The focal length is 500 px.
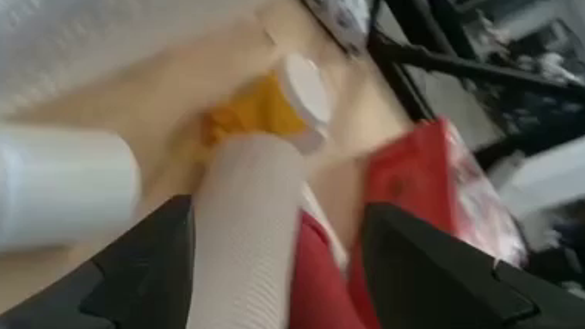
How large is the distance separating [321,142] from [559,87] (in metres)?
0.525

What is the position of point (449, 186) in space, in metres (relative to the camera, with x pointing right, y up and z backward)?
(0.130, -0.017, -0.438)

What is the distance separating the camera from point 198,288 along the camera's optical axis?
0.206 metres

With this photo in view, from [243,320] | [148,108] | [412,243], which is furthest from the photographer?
[148,108]

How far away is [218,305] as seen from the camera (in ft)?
0.699

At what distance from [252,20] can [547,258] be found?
651 millimetres

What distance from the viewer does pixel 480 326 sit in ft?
0.222

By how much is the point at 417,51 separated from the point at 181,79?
532 millimetres

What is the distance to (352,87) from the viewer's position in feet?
2.056

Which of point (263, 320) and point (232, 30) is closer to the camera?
point (263, 320)

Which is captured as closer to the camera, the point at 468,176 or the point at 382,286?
the point at 382,286

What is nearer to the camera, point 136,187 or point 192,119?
point 136,187

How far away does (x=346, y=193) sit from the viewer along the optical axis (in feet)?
1.625

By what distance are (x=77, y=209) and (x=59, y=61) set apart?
2.31 inches

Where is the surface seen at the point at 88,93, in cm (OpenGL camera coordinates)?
(-10.5, 3.6, -24.6)

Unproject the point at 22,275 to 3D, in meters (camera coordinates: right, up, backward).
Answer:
(-0.100, -0.042, -0.178)

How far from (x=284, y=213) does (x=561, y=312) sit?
214mm

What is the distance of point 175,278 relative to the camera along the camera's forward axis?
3.27 inches

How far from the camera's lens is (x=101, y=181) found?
7.17 inches

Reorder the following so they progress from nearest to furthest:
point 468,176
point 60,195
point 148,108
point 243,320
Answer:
1. point 60,195
2. point 243,320
3. point 148,108
4. point 468,176

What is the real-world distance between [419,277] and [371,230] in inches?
0.75

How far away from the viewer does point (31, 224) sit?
15.5cm

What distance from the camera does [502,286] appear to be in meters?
0.071
